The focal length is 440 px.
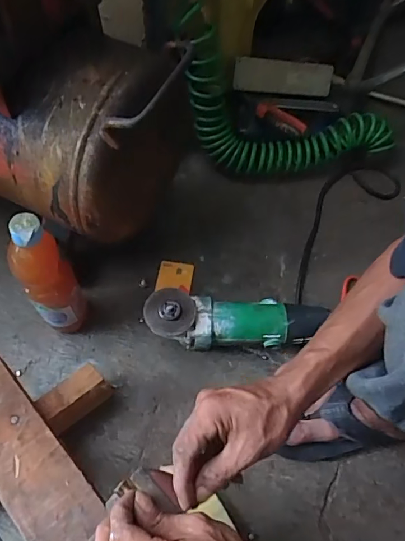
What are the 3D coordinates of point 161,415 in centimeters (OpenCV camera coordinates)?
(-5.8, 20.1, 60.0)

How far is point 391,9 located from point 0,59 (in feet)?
3.05

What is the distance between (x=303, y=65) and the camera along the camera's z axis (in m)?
0.84

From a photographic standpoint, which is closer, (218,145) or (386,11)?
(218,145)

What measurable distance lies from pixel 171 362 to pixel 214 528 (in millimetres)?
298

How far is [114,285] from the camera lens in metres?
0.69

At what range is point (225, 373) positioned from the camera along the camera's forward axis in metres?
0.64

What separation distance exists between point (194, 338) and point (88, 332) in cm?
16.8

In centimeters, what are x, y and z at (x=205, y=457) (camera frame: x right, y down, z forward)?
(0.2, 16.6, 38.5)

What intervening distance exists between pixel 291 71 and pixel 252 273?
397 mm

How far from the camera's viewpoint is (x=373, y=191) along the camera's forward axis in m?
0.81

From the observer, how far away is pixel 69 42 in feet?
1.52

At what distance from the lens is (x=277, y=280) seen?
0.72 metres

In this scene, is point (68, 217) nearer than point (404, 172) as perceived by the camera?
Yes

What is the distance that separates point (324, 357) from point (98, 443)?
0.33 metres

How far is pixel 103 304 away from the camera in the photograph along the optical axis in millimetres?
673

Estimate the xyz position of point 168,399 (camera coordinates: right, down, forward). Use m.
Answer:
(-0.048, 0.182, 0.611)

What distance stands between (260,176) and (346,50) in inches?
16.06

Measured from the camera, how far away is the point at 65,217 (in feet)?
1.73

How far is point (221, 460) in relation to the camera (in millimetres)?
378

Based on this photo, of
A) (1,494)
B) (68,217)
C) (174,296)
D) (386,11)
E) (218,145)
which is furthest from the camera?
(386,11)

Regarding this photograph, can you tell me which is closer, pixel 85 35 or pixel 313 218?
pixel 85 35

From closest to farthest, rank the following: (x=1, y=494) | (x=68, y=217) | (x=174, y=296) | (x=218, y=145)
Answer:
(x=1, y=494) < (x=68, y=217) < (x=174, y=296) < (x=218, y=145)
